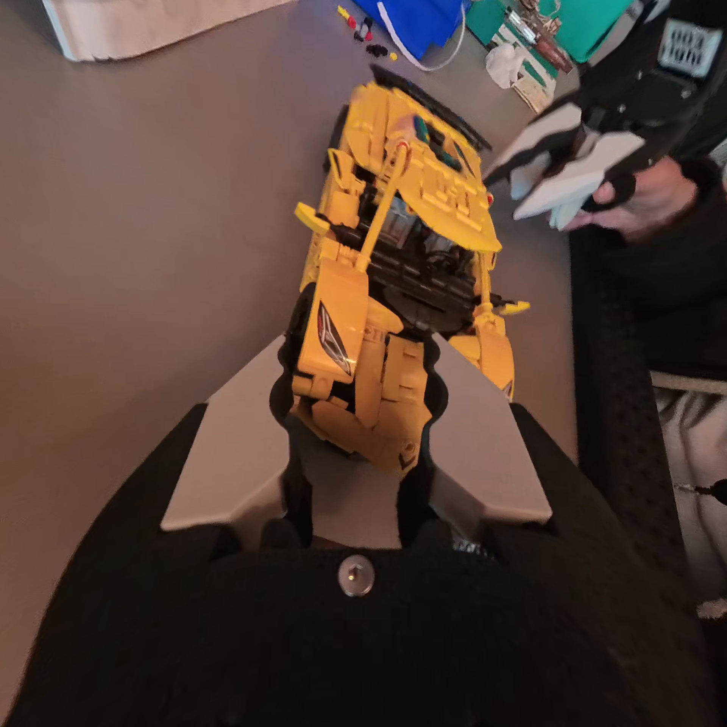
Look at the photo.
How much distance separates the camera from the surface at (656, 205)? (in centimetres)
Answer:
28.4 centimetres
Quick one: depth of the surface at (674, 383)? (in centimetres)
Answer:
33.1 centimetres
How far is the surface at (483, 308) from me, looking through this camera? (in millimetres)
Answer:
172 millimetres
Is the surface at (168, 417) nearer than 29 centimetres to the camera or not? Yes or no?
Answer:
Yes
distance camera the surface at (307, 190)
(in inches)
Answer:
8.7 inches
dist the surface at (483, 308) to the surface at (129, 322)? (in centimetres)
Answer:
17.8 centimetres
